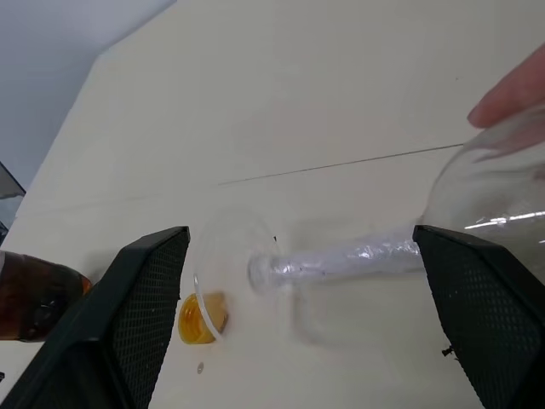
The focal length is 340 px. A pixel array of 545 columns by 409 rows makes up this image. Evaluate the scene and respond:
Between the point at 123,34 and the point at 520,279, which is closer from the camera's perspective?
the point at 520,279

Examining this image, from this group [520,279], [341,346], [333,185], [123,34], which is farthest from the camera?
[123,34]

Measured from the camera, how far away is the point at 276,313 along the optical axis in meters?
0.192

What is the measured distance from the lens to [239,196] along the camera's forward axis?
0.257 metres

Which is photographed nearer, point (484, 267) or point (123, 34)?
point (484, 267)

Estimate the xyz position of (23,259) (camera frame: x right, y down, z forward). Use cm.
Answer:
(-20.8, 4.4, 27.2)

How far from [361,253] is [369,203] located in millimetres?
32

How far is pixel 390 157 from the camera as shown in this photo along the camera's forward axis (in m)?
0.195

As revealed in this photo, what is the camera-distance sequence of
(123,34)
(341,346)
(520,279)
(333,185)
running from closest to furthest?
(520,279)
(341,346)
(333,185)
(123,34)

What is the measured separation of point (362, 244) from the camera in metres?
0.174

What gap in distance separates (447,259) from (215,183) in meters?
0.220

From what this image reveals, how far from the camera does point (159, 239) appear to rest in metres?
0.083

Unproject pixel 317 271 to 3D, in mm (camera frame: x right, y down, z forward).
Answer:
(25, 36, 186)

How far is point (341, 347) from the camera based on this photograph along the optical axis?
0.161 meters

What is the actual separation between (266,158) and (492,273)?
204 millimetres

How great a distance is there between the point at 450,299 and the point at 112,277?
0.079 meters

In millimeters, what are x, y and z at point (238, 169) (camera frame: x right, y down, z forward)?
(-27, -30, 272)

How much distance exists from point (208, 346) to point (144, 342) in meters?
0.157

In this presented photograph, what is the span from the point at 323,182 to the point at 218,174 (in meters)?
0.106

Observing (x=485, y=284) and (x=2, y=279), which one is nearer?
(x=485, y=284)

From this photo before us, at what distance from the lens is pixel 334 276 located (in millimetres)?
180

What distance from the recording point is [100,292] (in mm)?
62

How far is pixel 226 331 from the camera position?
20.8 centimetres
